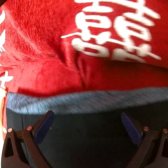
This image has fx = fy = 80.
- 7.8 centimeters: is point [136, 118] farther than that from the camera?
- Yes.
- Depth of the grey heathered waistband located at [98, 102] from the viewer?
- Around 13.7 centimeters.
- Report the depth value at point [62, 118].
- Around 13.4 centimeters.
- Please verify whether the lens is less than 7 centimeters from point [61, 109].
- No.
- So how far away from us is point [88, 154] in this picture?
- Around 10.1 centimeters.
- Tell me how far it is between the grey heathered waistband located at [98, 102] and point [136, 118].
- Around 7.8 centimeters.
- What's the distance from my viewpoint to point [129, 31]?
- Around 8.3 centimeters.
